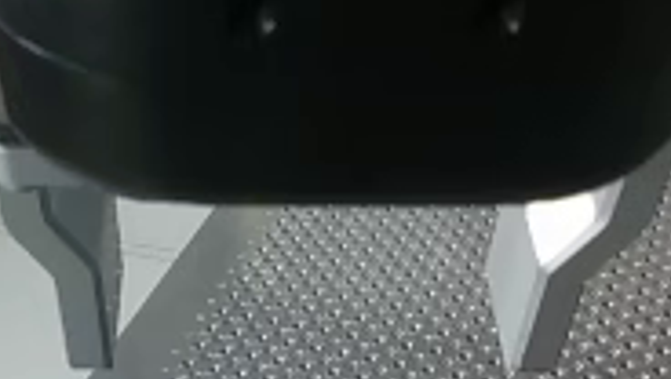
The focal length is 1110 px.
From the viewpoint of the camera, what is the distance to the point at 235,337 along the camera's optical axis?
778 millimetres

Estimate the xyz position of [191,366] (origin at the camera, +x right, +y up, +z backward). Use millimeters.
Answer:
(-99, -122, -755)

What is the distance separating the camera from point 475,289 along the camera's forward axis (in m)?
0.812

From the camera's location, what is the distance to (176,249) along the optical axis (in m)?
1.997

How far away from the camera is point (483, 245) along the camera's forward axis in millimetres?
858

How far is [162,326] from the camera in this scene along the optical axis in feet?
2.599

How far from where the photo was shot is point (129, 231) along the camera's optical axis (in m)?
2.012

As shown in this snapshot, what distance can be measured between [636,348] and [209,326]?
29.1 cm

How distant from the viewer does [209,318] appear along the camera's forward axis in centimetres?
79.8

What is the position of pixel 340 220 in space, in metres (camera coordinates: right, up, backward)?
(0.004, -0.025, -0.894)

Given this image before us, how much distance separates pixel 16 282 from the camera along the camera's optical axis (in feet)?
6.546

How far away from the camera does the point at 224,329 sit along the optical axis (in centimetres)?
78.6

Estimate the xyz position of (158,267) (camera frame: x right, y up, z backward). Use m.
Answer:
(-0.322, -0.142, -1.998)
